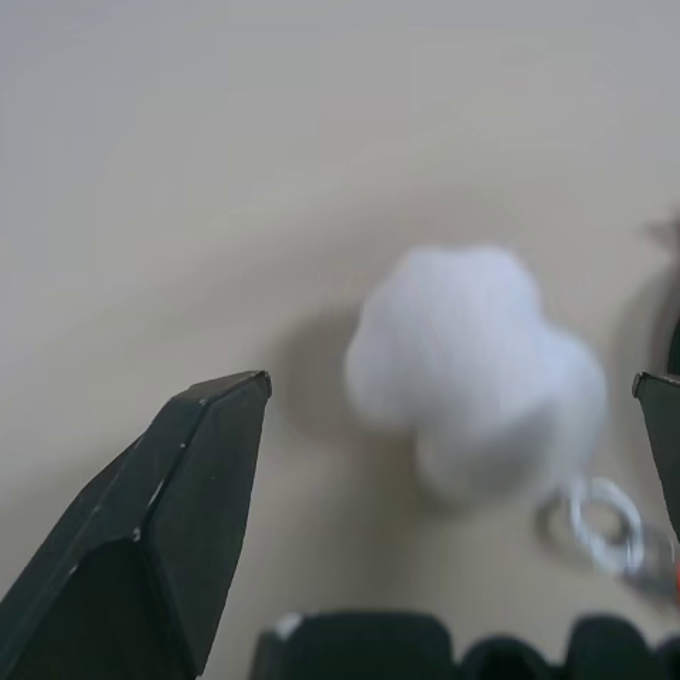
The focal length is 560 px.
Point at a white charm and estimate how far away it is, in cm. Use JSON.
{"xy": [475, 369], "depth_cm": 11.6}
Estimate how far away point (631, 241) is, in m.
0.194
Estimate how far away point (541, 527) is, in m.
0.142
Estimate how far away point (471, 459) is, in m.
0.123
